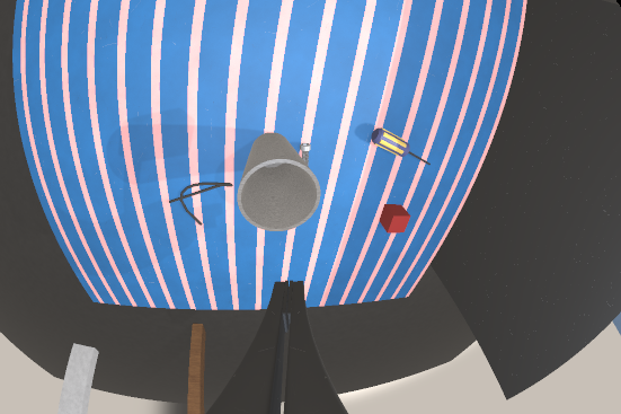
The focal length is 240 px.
how much further forward from the gripper tips to the cup @ column 276, row 185
(in centimetres)
Roughly 15.7 centimetres.
How far does the hand need to go straight ahead to be even with the bolt @ column 305, row 152? (in centimetres)
Roughly 19.3 centimetres.
Check which is nearer my gripper tips — the point at column 389, row 263 or the block @ column 395, row 218.
The block @ column 395, row 218.
What's nearer the fingertips, the point at column 463, row 69 or the screwdriver @ column 392, row 143?
The screwdriver @ column 392, row 143.
To point the jaws dead-on at the bolt @ column 305, row 152, how much should they move horizontally and vertically in the gripper's frame? (in centimetres)
Right: 0.9 centimetres, up: 3.9 centimetres.
on the wrist cam picture how far up or down is the cup @ column 276, row 185 from where the fingers aim
(in centimetres)
Up: 0.9 centimetres.
sideways offset the cup @ column 276, row 185 vs gripper
(in centimetres)
Left: 2.2 centimetres.
